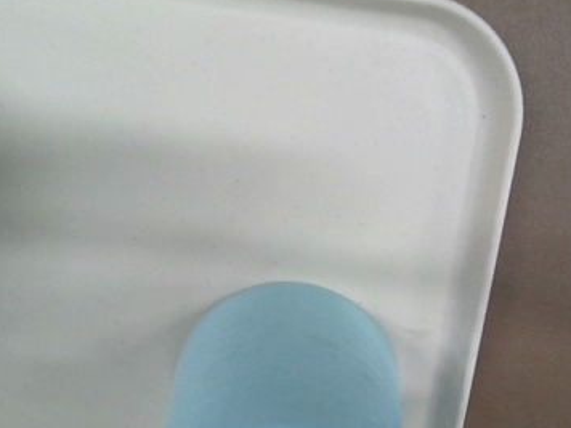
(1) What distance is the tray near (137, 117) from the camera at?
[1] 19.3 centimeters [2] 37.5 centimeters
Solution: [1] 19.3 centimeters
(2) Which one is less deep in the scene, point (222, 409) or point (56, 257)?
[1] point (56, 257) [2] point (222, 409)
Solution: [2] point (222, 409)
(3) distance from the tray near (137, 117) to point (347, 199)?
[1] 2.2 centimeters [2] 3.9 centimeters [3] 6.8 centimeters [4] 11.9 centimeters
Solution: [3] 6.8 centimeters
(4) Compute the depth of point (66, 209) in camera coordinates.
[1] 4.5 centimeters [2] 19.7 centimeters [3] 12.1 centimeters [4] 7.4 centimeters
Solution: [2] 19.7 centimeters
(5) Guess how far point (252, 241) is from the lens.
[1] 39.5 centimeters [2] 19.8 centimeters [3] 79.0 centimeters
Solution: [2] 19.8 centimeters
